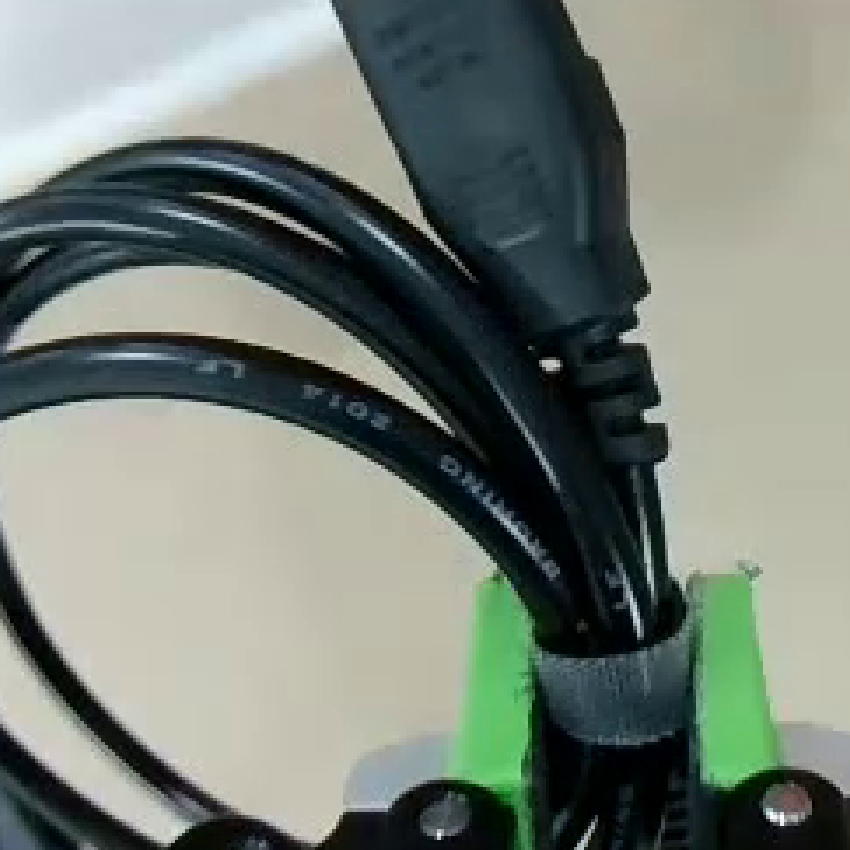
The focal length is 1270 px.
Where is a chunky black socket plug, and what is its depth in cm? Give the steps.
Location: (501, 120)
Opposite edges: (411, 184), (608, 94)
Apparent size = √((608 - 411)² + (184 - 94)²) = 217 px
Physical size ≈ 2.1 cm
Depth = focal length × physical size / apparent size = 1270 × 2.1 / 217 = 12.3 cm
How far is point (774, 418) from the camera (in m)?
0.451
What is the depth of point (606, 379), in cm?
12.9
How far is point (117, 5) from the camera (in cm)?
44.4
